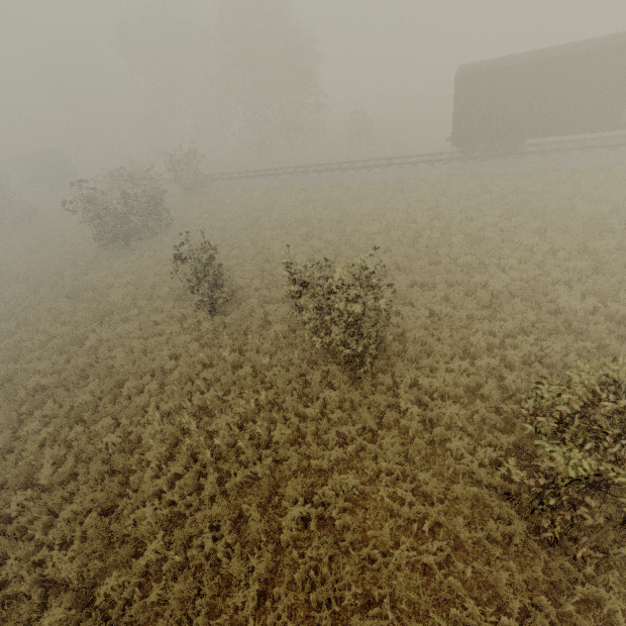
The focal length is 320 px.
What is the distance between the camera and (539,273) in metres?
11.0

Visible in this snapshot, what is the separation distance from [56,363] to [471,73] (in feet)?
81.1

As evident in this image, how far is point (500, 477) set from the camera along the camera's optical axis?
7.06 metres

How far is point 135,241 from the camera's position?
22.5m

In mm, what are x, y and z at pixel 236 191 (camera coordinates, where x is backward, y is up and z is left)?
(-26865, 10093, 6320)

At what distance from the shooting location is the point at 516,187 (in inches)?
678

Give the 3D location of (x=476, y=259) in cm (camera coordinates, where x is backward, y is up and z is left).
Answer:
(-1296, 211, -654)

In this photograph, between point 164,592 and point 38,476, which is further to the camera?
point 38,476

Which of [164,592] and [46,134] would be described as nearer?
[164,592]

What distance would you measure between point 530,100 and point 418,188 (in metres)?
6.86

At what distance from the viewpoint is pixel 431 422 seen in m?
8.36

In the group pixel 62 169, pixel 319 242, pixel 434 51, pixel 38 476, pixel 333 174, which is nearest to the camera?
pixel 38 476

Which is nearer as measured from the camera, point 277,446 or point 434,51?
point 277,446

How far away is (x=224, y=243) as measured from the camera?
19.7 metres

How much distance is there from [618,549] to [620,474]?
149cm

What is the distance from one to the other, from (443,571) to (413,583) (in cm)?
59

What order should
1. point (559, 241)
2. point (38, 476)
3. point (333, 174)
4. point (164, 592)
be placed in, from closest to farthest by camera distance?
point (164, 592), point (38, 476), point (559, 241), point (333, 174)

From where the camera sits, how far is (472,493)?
6.84 meters

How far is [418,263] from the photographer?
13512 millimetres

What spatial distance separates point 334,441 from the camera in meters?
8.13

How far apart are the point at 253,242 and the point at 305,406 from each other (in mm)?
12326

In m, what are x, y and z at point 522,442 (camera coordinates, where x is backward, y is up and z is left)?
(-7.31, -2.94, -4.75)

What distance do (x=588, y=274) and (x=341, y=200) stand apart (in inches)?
561
